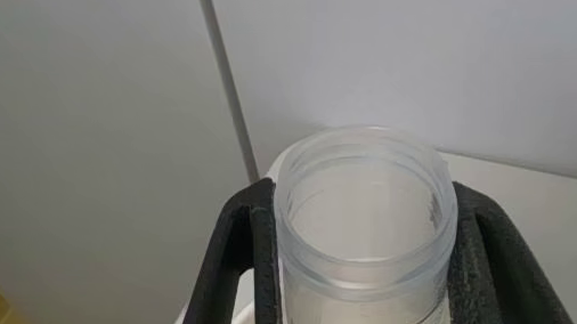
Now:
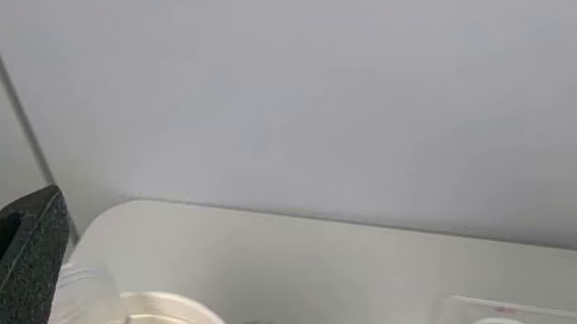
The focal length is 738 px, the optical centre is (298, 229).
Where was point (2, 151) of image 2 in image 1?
[183, 60]
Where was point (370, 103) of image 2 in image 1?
out of view
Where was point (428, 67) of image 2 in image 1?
out of view
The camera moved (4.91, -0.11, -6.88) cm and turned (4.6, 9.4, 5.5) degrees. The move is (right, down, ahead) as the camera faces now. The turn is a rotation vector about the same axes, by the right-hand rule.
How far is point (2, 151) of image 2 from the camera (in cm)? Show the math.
Match in image 1: (183, 60)
Lens distortion: small
Corrected for the turn = (183, 60) rotated by (-4.6, -9.4, -5.5) degrees = (44, 134)
Disparity in x = 44 - 2 = 42 px
Pixels from centre = 44 - 298 = -254 px
Depth = (focal length * move right - pixels from centre * move ahead) / disparity = (738 * 4.91 - (-254) * (-6.88)) / 42 = (3623.58 - 1747.52) / 42 = 1876.06 / 42 = 44.7 cm
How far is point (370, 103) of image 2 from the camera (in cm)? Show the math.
Match in image 1: out of view, so can't triangulate
Estimated depth ≈ 34.6 cm
